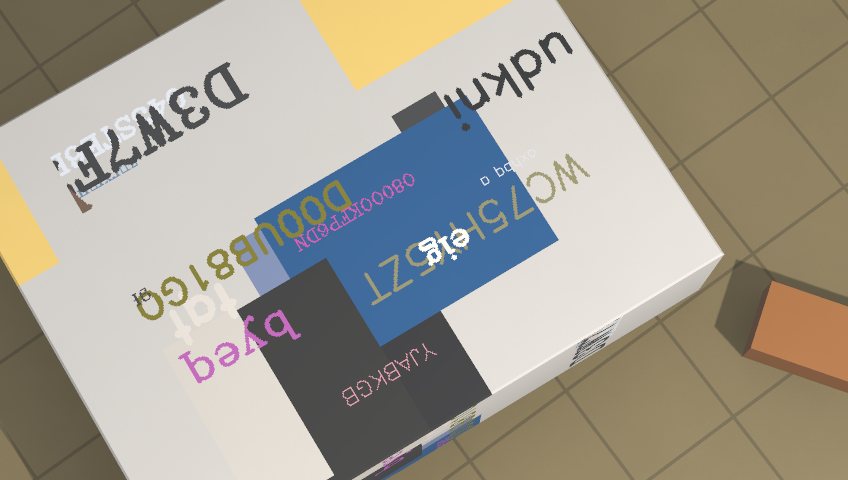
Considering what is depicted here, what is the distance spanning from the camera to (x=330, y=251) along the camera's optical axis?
0.601 metres

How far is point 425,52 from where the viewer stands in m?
0.617

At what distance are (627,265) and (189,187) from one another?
0.482 ft

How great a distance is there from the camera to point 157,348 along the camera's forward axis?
1.950 ft

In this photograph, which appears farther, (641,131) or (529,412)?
(529,412)

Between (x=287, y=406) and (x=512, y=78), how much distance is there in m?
0.133

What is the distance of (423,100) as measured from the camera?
613 millimetres

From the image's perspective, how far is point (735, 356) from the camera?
654 mm

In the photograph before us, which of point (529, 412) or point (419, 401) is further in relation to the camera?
point (529, 412)

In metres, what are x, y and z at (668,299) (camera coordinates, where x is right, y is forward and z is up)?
(0.084, 0.630, -0.021)

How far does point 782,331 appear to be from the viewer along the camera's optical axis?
637mm

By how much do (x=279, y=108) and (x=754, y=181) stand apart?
180 mm

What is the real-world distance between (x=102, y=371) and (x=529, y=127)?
16.2 centimetres

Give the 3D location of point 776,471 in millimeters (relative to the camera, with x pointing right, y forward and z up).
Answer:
(124, 644, -82)

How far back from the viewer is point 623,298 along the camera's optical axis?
0.598 m

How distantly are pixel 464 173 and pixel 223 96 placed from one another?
85 millimetres

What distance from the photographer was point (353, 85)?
61.4cm

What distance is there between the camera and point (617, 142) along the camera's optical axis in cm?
61.0

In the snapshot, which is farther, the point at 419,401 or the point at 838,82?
the point at 838,82

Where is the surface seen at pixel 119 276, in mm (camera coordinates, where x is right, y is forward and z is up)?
(-100, 600, -12)

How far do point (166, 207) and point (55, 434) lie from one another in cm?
10.1
